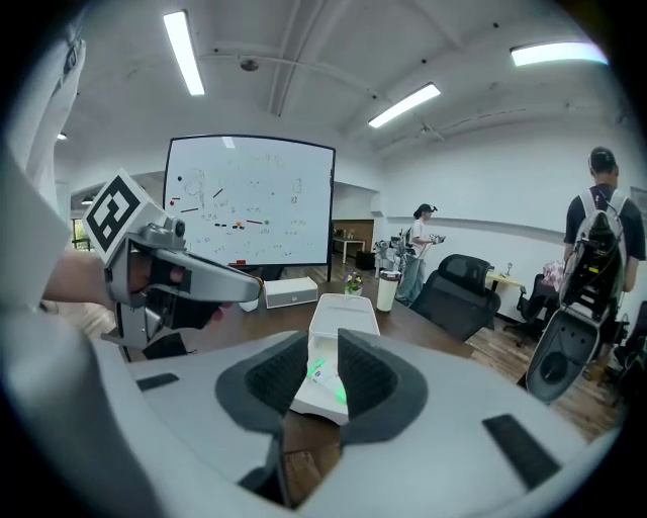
**Question:** How far away does pixel (371, 189) sit from the point where this was shot in mm? A rough figure will do. Answer in a sentence.
**Answer:** Its depth is about 3505 millimetres.

**Question:** How far away does pixel (439, 289) sit from the point where this was shot in mm? A rough figure will do. Answer in a sentence.
**Answer:** Its depth is about 764 millimetres.

**Question:** How far away does pixel (282, 187) sit from the point where this was shot in mm? A rough figure will do. Answer in a sentence.
**Answer:** Its depth is about 938 millimetres.

